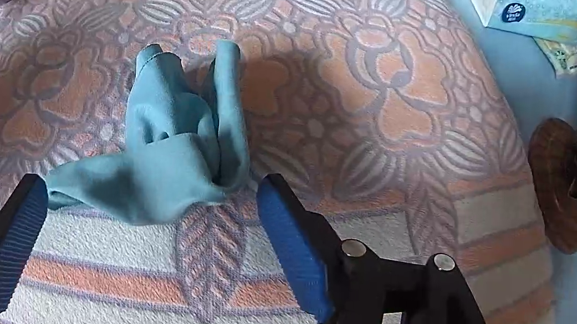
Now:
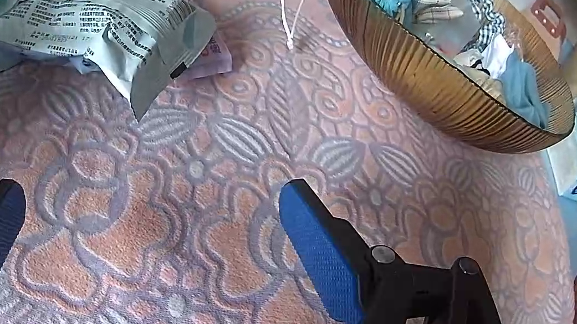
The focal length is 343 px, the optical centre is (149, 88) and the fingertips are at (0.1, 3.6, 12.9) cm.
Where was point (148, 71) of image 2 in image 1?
out of view
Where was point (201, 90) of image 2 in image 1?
[16, 4]
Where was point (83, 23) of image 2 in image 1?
out of view
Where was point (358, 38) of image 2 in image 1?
out of view
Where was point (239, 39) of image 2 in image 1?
out of view
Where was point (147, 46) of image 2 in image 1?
out of view
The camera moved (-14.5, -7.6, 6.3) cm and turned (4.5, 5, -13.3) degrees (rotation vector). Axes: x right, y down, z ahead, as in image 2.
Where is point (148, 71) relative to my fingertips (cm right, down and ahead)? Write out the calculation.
Match in image 1: out of view, so can't triangulate
Estimated depth ~ 15.7 cm
Right of the camera = (x - centre x) * depth / focal length = (148 - 149) * 15.7 / 343 = 0.0 cm
Down from the camera = (y - centre y) * depth / focal length = (71 - 88) * 15.7 / 343 = -0.8 cm
From the fingertips = (right, down, depth) - fingertips = (0.0, -0.8, 15.7) - (0.1, 3.6, 12.9) = (-0.1, -4.4, 2.8) cm
Is that point where the fingertips would close? no
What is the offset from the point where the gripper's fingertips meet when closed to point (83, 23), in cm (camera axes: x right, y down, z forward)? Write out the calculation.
Match in image 1: out of view, so can't triangulate
Estimated depth ~ 17.0 cm
Right of the camera = (x - centre x) * depth / focal length = (83 - 149) * 17.0 / 343 = -3.3 cm
Down from the camera = (y - centre y) * depth / focal length = (23 - 88) * 17.0 / 343 = -3.2 cm
From the fingertips = (right, down, depth) - fingertips = (-3.3, -3.2, 17.0) - (0.1, 3.6, 12.9) = (-3.4, -6.8, 4.1) cm
Is that point where the fingertips would close? no
